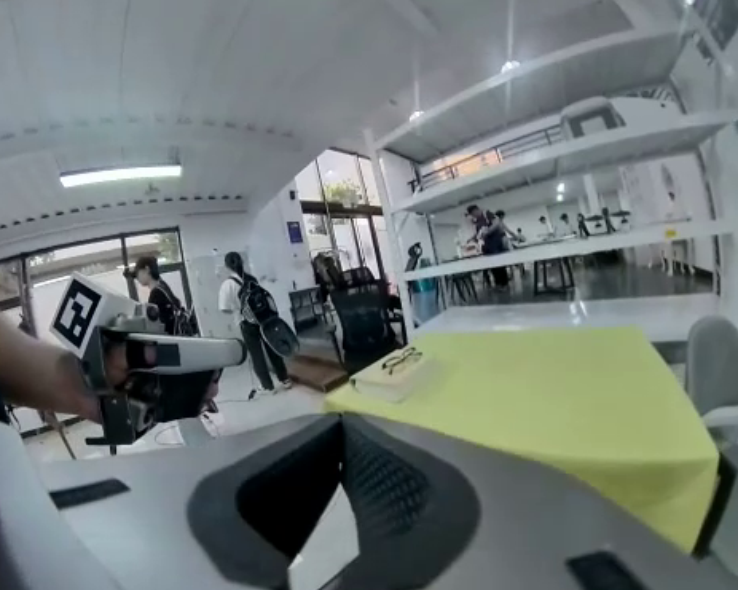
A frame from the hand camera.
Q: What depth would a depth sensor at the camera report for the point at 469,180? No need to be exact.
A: 1.1 m
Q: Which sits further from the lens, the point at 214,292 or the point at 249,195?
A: the point at 249,195
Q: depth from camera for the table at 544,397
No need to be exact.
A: 0.4 m
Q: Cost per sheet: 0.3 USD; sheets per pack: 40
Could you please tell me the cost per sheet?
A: 0.3 USD per sheet
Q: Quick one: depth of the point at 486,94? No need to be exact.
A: 1.0 m
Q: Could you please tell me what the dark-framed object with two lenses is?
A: It is a pair of glasses.
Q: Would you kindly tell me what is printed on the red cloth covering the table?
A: The cloth is actually yellow-green, not red.
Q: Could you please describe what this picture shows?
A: It is a wide-angle view of a bright indoor workspace with a covered table, white shelving, a hand-held device on the left and several people in the background.
